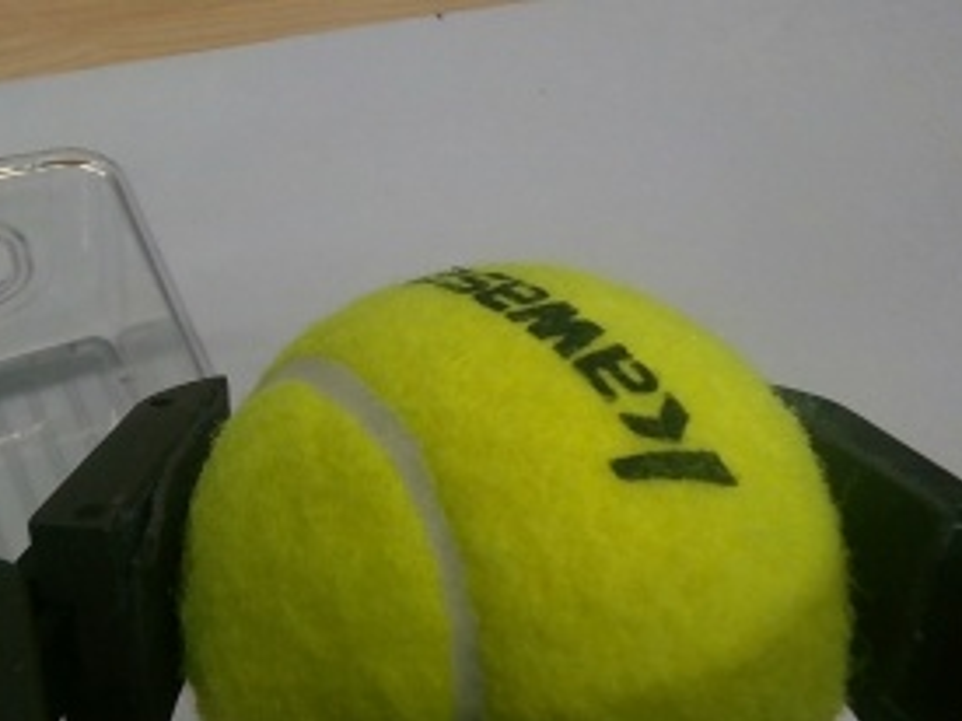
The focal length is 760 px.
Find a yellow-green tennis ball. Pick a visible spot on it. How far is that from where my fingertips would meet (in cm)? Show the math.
Where the fingertips would meet: at (471, 463), depth ≈ 11.2 cm
Yellow-green tennis ball: at (512, 607), depth ≈ 5.8 cm
Forward = object depth − fingertip depth = 5.8 − 11.2 = -5.4 cm
Right of the fingertips ≈ -0.2 cm
Down from the fingertips ≈ 0.8 cm
Total distance = √(forward² + right² + down²) = √((-5.4)² + (-0.2)² + 0.8²) = 5.5 cm
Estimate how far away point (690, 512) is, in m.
0.060
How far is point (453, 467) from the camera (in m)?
0.061
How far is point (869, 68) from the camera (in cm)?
41.5
